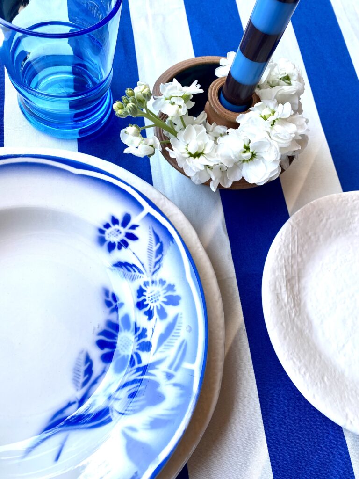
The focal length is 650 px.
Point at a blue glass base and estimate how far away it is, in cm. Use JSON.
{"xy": [69, 119], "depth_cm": 46.8}
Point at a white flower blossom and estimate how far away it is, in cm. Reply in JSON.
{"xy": [276, 124], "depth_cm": 40.6}
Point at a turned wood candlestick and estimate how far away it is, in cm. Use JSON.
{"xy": [201, 101], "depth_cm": 47.4}
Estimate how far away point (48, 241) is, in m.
0.43
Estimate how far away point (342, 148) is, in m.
0.51
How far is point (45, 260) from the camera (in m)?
0.43
